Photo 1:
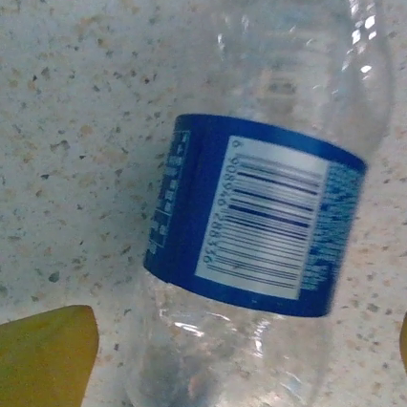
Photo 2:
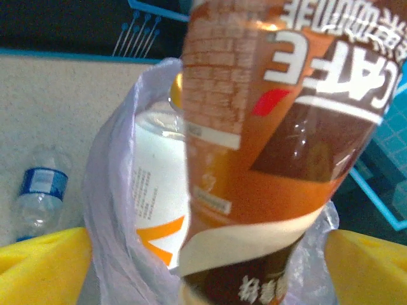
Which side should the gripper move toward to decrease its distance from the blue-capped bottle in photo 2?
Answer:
left
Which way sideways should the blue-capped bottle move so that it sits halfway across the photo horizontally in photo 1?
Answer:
left
